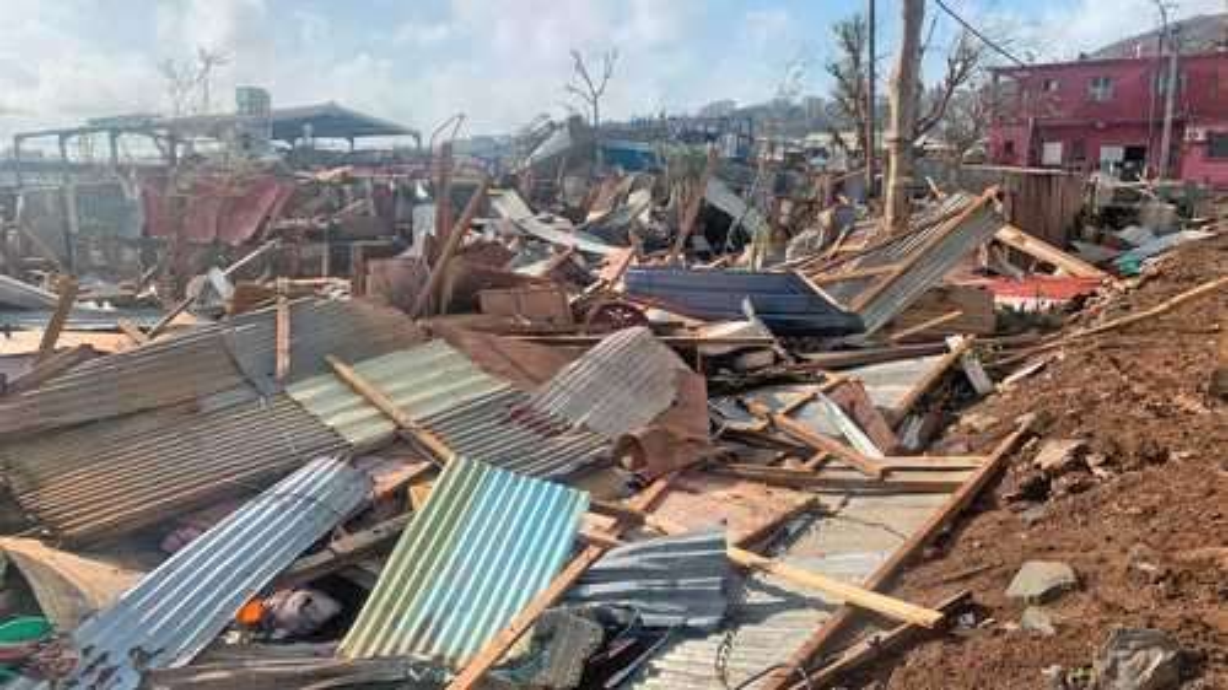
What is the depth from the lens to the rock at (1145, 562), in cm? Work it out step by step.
Edge pixels: (1128, 549), (1167, 576)
True size parallel to the image plane ≈ 19.1 cm
Apparent size = √((1167 − 1128)² + (576 − 549)²) = 47 px
Focal length ≈ 1000 px
Distance = focal length × true size / apparent size = 1000 × 19.1 / 47 = 406.4 cm
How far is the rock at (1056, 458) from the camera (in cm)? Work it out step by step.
Edge pixels: (1035, 454), (1083, 454)
True size parallel to the image plane ≈ 26.7 cm
Apparent size = 1083 − 1035 = 48 px
Distance = focal length × true size / apparent size = 1000 × 26.7 / 48 = 556.2 cm
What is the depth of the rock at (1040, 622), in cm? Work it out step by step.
Edge pixels: (1018, 620), (1056, 620)
True size parallel to the image plane ≈ 14.3 cm
Apparent size = 1056 − 1018 = 38 px
Distance = focal length × true size / apparent size = 1000 × 14.3 / 38 = 376.3 cm
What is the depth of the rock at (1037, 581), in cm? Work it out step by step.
Edge pixels: (1010, 581), (1078, 581)
True size parallel to the image plane ≈ 27.7 cm
Apparent size = 1078 − 1010 = 68 px
Distance = focal length × true size / apparent size = 1000 × 27.7 / 68 = 407.4 cm
